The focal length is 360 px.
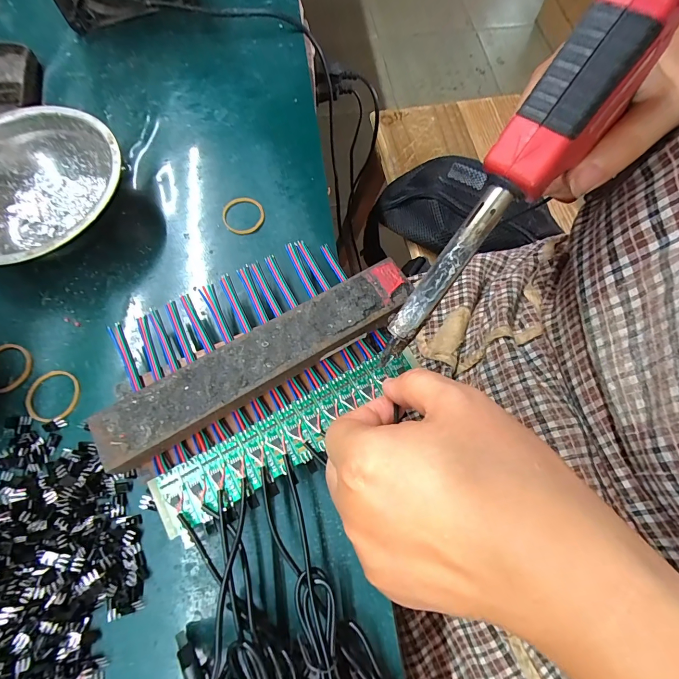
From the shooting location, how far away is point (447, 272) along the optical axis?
0.174m

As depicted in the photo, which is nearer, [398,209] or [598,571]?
[598,571]

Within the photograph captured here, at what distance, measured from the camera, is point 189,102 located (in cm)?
31.8

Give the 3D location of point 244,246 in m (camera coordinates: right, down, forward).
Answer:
(-0.071, -0.069, 0.264)

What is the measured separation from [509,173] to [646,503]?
0.606 ft

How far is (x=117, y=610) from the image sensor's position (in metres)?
0.185

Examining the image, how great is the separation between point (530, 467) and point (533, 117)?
0.450 ft

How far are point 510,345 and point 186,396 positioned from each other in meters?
0.217

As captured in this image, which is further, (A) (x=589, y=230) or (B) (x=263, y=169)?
(B) (x=263, y=169)

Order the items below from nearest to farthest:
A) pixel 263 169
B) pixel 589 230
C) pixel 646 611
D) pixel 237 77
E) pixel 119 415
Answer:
pixel 646 611 < pixel 119 415 < pixel 589 230 < pixel 263 169 < pixel 237 77

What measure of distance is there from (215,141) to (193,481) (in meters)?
0.270

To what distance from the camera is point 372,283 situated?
0.214 m

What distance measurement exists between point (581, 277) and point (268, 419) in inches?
7.84

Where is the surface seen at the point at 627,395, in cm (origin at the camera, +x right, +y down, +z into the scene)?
(13.9, 2.7, 17.2)

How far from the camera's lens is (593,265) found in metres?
0.199

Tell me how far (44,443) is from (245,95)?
0.312m

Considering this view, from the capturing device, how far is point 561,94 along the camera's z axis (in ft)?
0.460

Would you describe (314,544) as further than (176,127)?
No

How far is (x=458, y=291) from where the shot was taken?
345mm

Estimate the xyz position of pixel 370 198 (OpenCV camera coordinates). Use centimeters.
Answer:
(6.8, -30.3, 76.6)

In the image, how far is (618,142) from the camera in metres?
0.175

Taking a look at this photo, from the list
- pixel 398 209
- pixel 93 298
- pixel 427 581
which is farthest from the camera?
pixel 398 209

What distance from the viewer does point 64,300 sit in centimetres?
25.0
